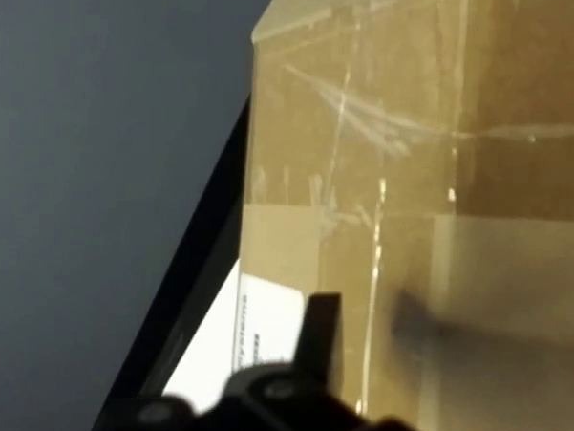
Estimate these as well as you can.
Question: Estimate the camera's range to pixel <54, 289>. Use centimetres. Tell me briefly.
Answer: Somewhere near 178.6 cm.

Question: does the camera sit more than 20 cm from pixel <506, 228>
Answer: No

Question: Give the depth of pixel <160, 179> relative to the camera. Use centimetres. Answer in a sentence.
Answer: It's about 168.6 cm away.

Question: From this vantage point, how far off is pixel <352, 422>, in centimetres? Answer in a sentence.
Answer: It's roughly 10.5 cm from the lens.

